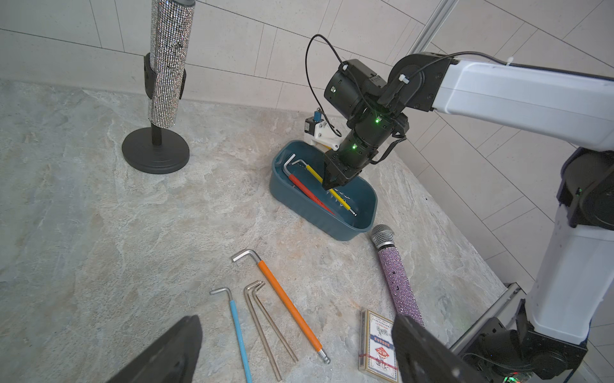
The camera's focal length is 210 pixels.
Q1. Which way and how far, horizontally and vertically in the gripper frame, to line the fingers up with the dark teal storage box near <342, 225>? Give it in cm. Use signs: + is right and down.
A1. (8.2, 14.0)

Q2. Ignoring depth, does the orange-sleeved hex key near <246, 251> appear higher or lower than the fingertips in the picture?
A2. higher

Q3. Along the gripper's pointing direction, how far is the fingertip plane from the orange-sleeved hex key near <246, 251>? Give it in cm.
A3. 21.6

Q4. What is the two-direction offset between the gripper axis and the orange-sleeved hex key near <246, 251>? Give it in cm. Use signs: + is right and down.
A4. (-8.7, 14.4)

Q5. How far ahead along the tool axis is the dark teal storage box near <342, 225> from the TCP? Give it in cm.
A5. 28.2

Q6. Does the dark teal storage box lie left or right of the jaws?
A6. right

